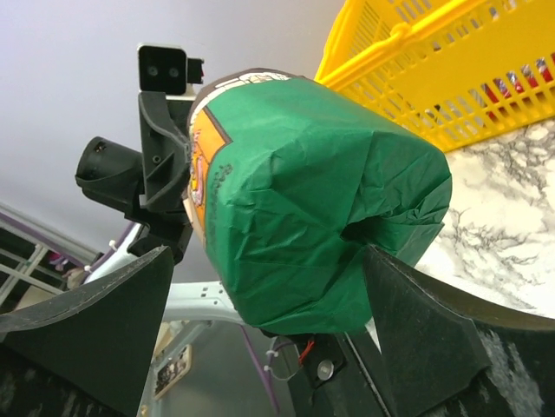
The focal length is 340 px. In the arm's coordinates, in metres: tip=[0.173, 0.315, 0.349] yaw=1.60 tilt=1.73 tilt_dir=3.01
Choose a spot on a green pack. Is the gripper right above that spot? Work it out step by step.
Green pack: pixel (305, 178)
Going straight down, the gripper lands at: (265, 255)
Gap right in the image ≈ 0.043 m
Gap up in the image ≈ -0.010 m (measured parallel to the ground, though from here the point appears above the landing spot)
Image right, in the arm's axes = (cos(yaw), sin(yaw)) = (cos(1.60), sin(1.60)) = (-0.029, 1.000)
Image up, in the arm's axes = (-sin(yaw), cos(yaw)) = (-1.000, -0.029)
Move = gap right × image right + gap up × image up = 0.043 × (-0.029, 1.000) + (-0.010) × (-1.000, -0.029) = (0.009, 0.043) m
Target = tip + move = (0.173, 0.315) + (0.009, 0.043) = (0.182, 0.358) m
Distance to move = √(0.009² + 0.043²) = 0.044 m
Lined up (within 0.02 m)? 0.044 ≥ 0.02, so no
